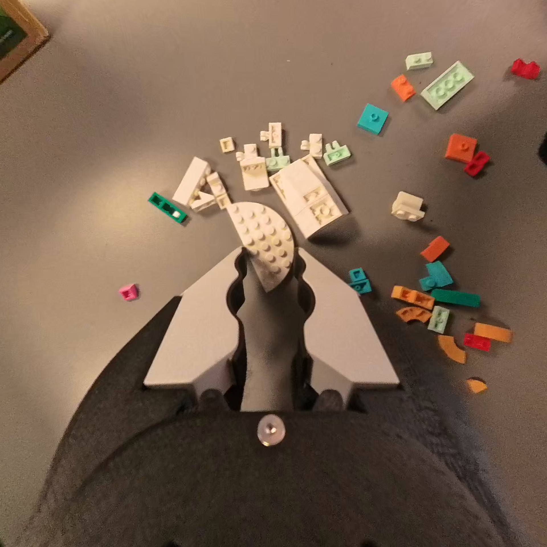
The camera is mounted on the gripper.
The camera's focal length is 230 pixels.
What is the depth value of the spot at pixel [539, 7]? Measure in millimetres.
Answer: 164
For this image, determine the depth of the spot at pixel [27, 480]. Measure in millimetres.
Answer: 146
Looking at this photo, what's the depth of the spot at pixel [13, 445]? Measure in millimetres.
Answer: 148
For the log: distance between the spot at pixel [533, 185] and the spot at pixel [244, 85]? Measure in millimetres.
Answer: 211
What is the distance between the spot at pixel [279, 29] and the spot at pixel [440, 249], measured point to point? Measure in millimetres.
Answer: 191
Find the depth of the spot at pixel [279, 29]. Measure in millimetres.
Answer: 165
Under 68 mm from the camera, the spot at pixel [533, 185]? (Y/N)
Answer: N
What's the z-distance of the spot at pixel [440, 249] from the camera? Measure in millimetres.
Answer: 150
